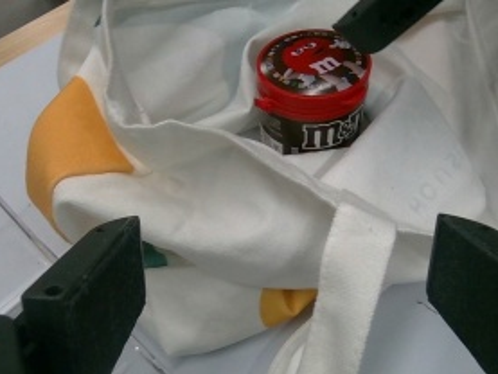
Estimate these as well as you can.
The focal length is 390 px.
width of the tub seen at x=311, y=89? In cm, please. 5.9 cm
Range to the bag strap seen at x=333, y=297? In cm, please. 13.7 cm
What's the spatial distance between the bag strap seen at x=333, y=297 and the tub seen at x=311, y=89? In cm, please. 11.4 cm
